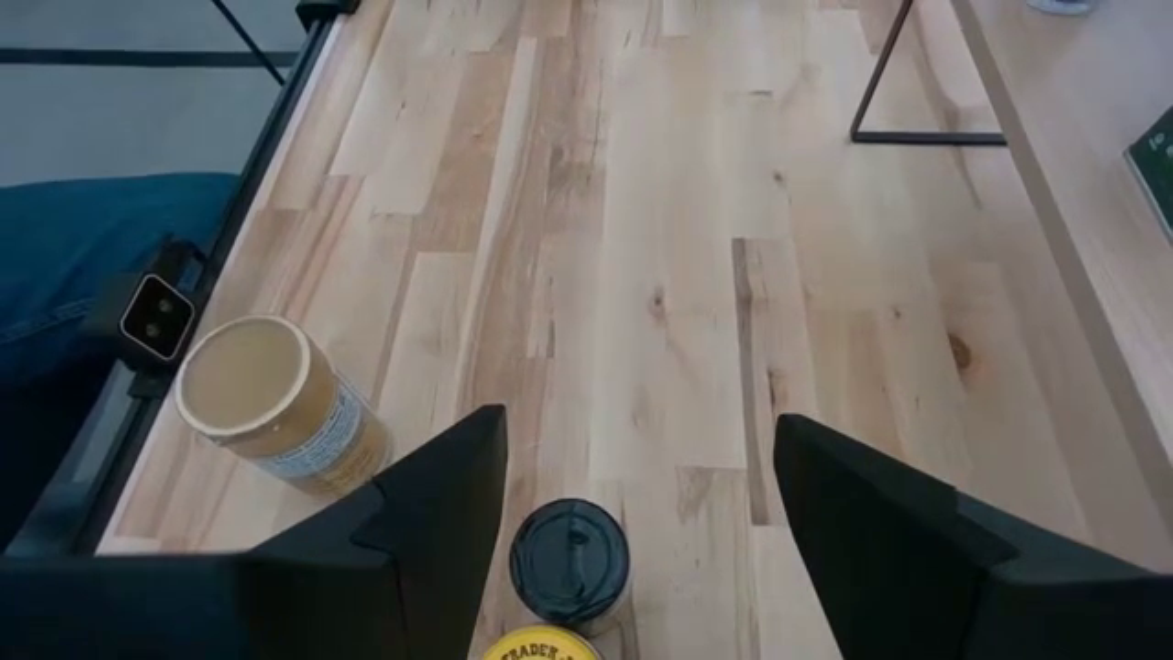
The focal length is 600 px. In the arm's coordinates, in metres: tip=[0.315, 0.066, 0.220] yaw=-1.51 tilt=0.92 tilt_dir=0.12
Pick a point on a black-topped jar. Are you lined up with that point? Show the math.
Black-topped jar: pixel (569, 552)
Spot straight below the gripper: (642, 606)
Offset right in the image ≈ -0.027 m
Offset up in the image ≈ 0.005 m
Image right, in the arm's axes = (cos(yaw), sin(yaw)) = (cos(-1.51), sin(-1.51)) = (0.061, -0.998)
Image up, in the arm's axes = (-sin(yaw), cos(yaw)) = (0.998, 0.061)
Move = offset right * image right + offset up * image up = -0.027 * (0.061, -0.998) + 0.005 * (0.998, 0.061) = (0.003, 0.027) m
Goal = tip + move = (0.315, 0.066) + (0.003, 0.027) = (0.318, 0.093) m
Length of the move = sqrt(0.003^2 + 0.027^2) = 0.027 m
Lined up (within 0.02 m)? 0.027 >= 0.02, so no
